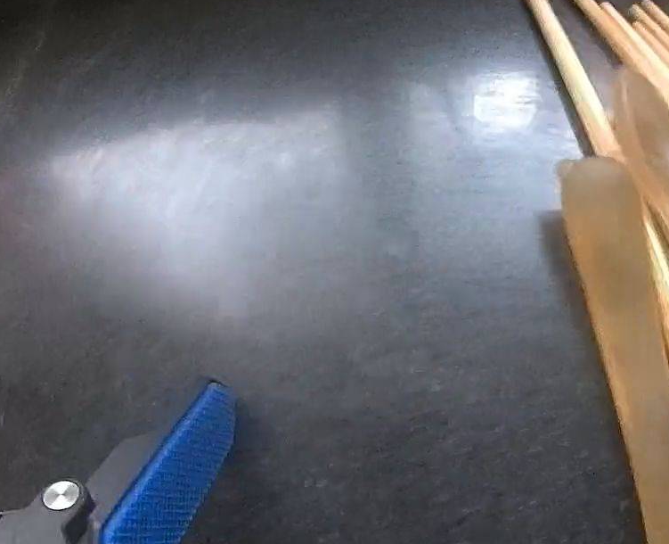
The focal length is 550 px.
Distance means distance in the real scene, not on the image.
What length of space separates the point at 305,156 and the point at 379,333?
0.05 m

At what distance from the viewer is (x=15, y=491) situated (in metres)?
0.13

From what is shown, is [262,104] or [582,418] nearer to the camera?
[582,418]

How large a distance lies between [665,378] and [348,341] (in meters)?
0.08

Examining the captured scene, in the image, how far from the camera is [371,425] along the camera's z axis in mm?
122

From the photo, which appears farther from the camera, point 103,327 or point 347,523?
point 103,327

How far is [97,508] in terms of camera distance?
75 mm

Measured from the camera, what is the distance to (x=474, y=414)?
0.389 ft

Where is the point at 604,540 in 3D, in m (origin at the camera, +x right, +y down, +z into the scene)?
(0.057, 0.063, 0.103)

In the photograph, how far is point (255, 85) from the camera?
0.16 meters

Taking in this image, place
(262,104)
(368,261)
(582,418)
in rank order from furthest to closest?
1. (262,104)
2. (368,261)
3. (582,418)

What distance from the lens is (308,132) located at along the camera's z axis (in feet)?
0.50

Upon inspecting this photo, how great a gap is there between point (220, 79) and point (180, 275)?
2.52 inches

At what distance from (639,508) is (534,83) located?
0.393ft

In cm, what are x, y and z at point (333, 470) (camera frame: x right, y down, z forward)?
(-0.2, 4.5, 12.0)

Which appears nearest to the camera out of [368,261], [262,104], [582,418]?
[582,418]

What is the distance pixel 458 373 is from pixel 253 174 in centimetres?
7.6

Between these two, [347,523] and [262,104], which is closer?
[347,523]

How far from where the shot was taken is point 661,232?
0.12 m

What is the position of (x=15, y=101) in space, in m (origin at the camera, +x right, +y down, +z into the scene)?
(-0.127, -0.061, 0.180)

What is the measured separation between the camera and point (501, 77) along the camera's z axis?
0.485 feet

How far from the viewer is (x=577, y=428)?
11.3cm

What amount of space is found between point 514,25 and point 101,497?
166mm
